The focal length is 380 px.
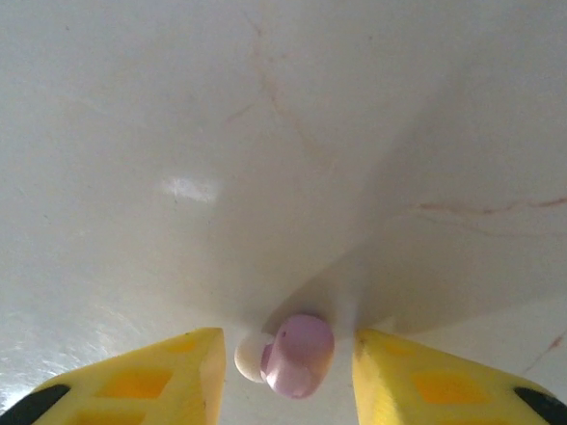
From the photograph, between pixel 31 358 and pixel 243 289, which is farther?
pixel 31 358

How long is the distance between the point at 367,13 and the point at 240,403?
0.110 meters

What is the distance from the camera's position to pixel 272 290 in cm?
9.4

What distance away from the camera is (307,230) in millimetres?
84

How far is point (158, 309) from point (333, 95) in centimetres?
7.6

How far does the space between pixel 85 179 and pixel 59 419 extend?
0.055 m

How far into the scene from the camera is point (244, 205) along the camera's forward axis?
0.278ft

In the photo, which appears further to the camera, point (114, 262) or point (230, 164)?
point (114, 262)

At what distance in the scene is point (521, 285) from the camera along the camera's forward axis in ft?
0.256

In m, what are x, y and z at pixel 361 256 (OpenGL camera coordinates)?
(0.017, -0.010, -0.084)

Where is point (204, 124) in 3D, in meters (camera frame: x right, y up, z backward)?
(-0.016, 0.018, -0.078)

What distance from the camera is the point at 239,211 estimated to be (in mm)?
86

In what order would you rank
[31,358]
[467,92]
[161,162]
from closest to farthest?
[467,92]
[161,162]
[31,358]

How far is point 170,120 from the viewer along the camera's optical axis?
79mm

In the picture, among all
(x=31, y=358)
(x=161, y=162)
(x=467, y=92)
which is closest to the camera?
(x=467, y=92)

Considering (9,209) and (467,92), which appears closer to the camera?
(467,92)

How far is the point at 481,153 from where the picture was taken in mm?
68

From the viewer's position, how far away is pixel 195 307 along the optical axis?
103 mm

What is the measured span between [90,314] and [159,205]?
0.165 feet

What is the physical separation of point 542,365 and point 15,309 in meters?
0.151

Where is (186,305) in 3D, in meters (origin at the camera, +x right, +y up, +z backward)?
(-0.026, -0.025, -0.103)

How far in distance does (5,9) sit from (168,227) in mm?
56

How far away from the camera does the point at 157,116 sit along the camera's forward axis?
0.261 feet
